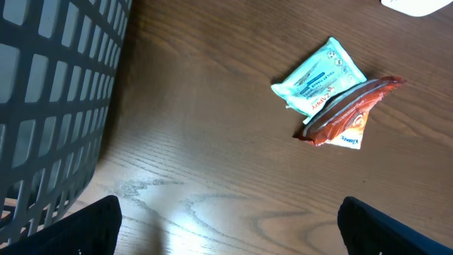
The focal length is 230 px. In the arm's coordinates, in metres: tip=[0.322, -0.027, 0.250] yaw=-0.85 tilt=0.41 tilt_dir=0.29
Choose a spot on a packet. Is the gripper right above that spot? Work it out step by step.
Packet: pixel (328, 74)
Going straight down, the gripper lands at: (197, 135)
Error right in the image ≈ 0.190 m
Error up in the image ≈ 0.093 m
Image right, in the arm's axes = (cos(yaw), sin(yaw)) = (cos(-0.85), sin(-0.85)) = (0.660, -0.751)
Image up, in the arm's axes = (-sin(yaw), cos(yaw)) = (0.751, 0.660)
Move = error right × image right + error up × image up = 0.190 × (0.660, -0.751) + 0.093 × (0.751, 0.660) = (0.195, -0.081) m
Target = tip + move = (0.322, -0.027) + (0.195, -0.081) = (0.517, -0.108) m
Distance to move = √(0.195² + (-0.081)²) = 0.211 m
Lined up (within 0.02 m)? 0.211 ≥ 0.02, so no
